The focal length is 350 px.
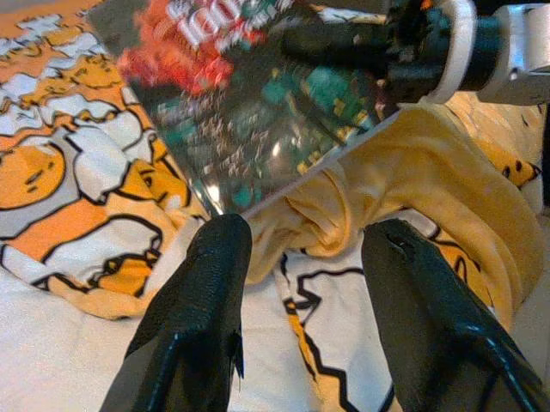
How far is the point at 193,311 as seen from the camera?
0.062m

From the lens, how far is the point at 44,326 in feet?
0.948

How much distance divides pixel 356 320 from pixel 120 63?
265mm

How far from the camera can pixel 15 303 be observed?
30.6cm

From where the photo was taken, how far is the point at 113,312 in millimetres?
286

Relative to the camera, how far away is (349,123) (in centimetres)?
23.6

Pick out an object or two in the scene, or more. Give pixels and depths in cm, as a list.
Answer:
- book (249, 94): 24.8 cm

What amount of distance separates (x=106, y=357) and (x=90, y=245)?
0.376 feet

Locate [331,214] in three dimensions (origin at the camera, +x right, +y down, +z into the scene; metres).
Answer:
(0.046, 0.006, 0.297)

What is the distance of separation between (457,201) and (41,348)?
15.22 inches

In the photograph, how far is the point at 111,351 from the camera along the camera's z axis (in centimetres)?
27.1

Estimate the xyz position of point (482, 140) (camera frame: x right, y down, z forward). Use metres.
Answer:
(0.240, -0.078, 0.407)

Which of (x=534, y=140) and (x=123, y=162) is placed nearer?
(x=123, y=162)

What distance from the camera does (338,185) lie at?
0.299 meters

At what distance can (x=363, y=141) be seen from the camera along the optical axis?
236 mm

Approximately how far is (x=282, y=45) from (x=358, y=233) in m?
0.171

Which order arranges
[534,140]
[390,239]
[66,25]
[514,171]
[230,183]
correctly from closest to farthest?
1. [390,239]
2. [230,183]
3. [514,171]
4. [534,140]
5. [66,25]

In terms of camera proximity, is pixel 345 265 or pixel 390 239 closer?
pixel 390 239
